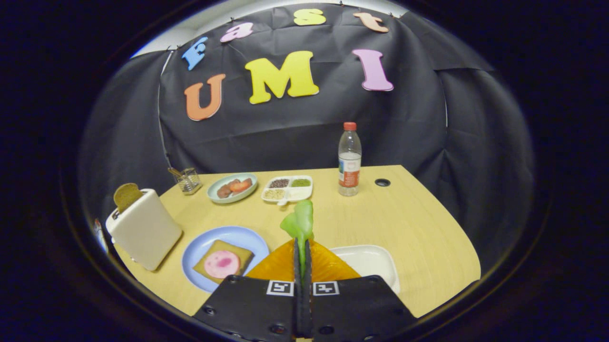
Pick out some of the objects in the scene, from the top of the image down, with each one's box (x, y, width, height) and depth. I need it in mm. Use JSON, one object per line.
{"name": "plastic bottle", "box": [338, 122, 24, 74], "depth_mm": 386}
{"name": "white divided plate", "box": [207, 173, 51, 31], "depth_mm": 509}
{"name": "white divided plate", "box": [261, 175, 52, 27], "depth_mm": 468}
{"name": "tomato slice", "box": [230, 181, 21, 12], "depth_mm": 515}
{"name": "blue plate", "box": [182, 226, 87, 67], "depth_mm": 292}
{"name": "bread slice", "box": [193, 240, 61, 44], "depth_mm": 225}
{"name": "white divided plate", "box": [330, 245, 71, 49], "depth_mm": 213}
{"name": "pink ham slice", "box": [204, 250, 36, 29], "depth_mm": 196}

